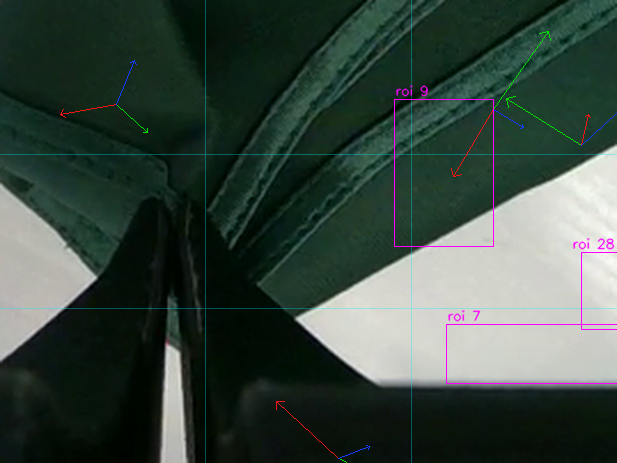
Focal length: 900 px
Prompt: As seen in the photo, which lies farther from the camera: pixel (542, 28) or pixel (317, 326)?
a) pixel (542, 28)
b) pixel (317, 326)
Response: b

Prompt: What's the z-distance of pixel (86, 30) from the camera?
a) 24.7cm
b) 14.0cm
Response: b

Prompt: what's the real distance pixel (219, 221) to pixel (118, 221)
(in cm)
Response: 1.8cm

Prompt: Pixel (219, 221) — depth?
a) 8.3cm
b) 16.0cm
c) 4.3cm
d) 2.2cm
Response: b

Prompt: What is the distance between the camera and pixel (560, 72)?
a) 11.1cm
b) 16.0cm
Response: b

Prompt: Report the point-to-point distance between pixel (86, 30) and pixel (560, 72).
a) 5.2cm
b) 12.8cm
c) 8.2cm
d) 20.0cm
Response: c

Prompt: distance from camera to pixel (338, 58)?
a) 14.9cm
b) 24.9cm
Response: a

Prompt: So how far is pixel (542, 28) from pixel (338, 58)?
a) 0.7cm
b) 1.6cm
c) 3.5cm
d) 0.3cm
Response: c

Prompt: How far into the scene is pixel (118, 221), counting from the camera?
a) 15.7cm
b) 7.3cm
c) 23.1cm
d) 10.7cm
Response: a

